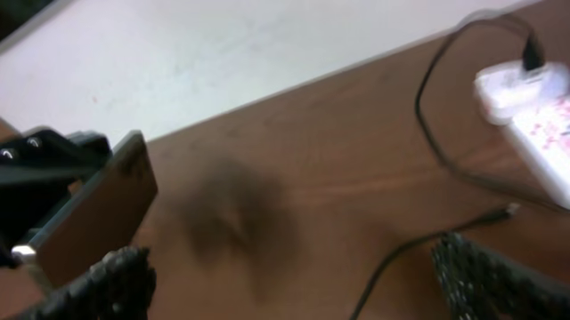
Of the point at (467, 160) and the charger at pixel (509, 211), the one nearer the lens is the charger at pixel (509, 211).
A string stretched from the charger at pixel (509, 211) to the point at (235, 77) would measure 561 millimetres.
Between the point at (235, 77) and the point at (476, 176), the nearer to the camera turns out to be the point at (476, 176).
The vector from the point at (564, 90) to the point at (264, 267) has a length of 360 millimetres.
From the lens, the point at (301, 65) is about 624 millimetres away.
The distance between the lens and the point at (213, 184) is 516 millimetres.
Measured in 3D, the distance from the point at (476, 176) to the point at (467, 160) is 26 millimetres.
